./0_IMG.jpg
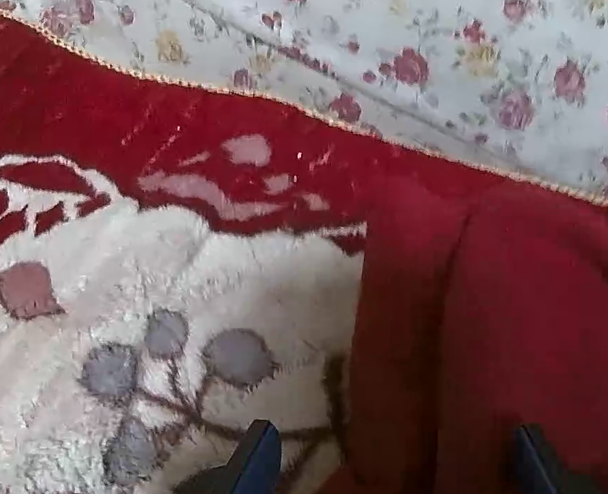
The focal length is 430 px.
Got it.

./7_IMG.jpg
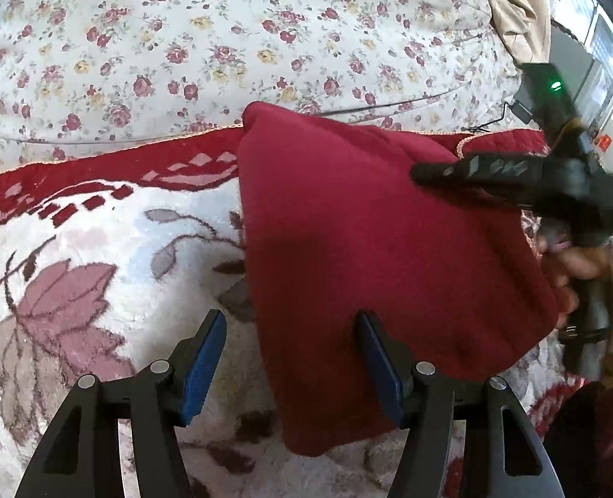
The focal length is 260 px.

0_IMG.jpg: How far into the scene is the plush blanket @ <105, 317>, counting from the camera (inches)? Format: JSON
{"result_in": 6.0}

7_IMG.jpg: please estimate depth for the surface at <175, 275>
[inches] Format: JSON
{"result_in": 6.0}

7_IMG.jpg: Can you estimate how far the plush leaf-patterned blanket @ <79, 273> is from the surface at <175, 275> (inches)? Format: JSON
{"result_in": 3.0}

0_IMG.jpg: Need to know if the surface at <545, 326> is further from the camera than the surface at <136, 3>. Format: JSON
{"result": false}

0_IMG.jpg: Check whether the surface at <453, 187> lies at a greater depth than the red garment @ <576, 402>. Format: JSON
{"result": true}

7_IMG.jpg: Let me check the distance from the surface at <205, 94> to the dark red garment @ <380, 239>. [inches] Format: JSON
{"result_in": 11.3}

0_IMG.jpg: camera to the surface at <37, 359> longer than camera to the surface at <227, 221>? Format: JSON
{"result": false}

